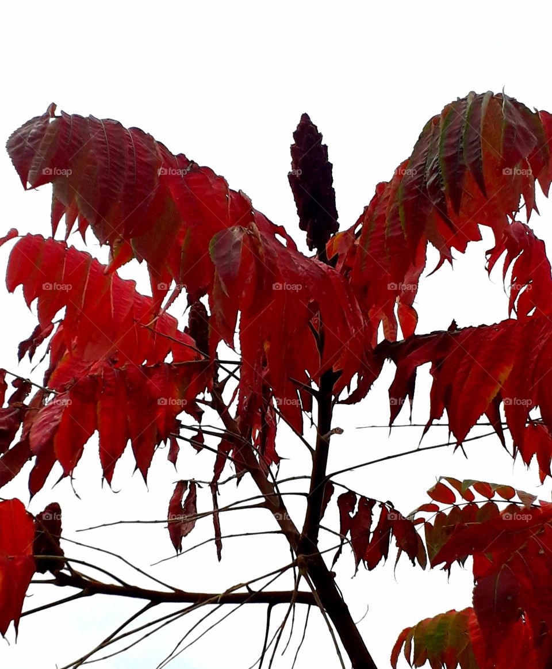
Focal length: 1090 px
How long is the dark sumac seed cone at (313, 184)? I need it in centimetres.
17
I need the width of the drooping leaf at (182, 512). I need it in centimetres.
3
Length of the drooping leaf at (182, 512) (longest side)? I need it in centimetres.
9
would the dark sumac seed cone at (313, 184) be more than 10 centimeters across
nope
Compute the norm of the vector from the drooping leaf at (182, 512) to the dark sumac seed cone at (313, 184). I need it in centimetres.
43
